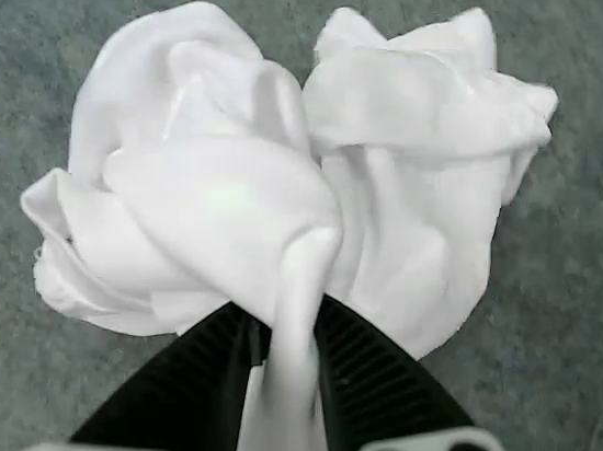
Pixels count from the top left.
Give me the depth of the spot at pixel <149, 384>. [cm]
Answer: about 9 centimeters
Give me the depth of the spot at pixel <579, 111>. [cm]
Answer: about 24 centimeters
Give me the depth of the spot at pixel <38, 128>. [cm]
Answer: about 25 centimeters
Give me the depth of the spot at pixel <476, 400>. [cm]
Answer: about 26 centimeters
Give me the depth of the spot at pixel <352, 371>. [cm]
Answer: about 10 centimeters
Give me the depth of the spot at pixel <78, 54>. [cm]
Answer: about 25 centimeters
